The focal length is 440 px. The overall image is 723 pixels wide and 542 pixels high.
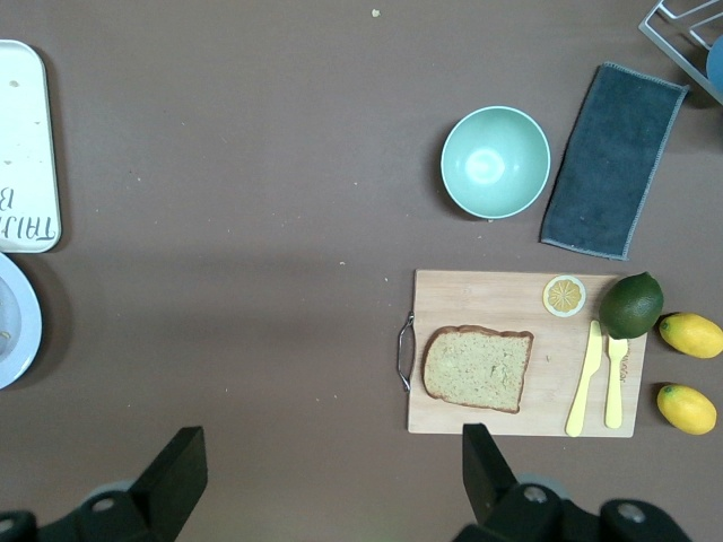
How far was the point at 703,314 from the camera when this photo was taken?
2.007ft

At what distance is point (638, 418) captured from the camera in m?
0.633

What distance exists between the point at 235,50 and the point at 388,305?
1.267 ft

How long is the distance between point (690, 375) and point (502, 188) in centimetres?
39.5

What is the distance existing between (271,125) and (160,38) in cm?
17.4

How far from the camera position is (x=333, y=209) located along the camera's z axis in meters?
0.584

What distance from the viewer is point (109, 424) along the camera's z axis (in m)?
0.630

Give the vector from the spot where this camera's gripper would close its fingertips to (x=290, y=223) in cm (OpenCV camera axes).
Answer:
(-8.7, -12.6, 42.3)

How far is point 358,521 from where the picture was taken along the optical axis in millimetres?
656

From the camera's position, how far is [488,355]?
605 mm

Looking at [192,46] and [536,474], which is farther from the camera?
[536,474]

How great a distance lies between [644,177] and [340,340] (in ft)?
1.523

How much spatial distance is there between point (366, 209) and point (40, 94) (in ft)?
1.454

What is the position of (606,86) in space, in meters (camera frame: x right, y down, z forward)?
(0.311, -0.240, 0.557)

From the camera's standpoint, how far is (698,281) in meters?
0.605

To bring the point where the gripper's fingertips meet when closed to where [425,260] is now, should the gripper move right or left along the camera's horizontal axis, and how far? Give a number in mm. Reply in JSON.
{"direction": "right", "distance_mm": 94}

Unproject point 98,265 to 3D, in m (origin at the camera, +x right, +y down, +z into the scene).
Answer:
(-0.363, -0.009, 0.594)

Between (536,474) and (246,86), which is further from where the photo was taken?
(536,474)

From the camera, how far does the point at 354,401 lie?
24.68 inches

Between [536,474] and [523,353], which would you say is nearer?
[523,353]

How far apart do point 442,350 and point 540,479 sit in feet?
0.835

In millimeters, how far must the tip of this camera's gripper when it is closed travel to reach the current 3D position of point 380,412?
488

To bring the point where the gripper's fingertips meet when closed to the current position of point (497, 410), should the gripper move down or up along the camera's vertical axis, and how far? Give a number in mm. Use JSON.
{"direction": "down", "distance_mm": 136}

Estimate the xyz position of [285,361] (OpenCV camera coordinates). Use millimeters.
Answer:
(-111, 126, 617)

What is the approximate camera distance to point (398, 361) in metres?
0.615
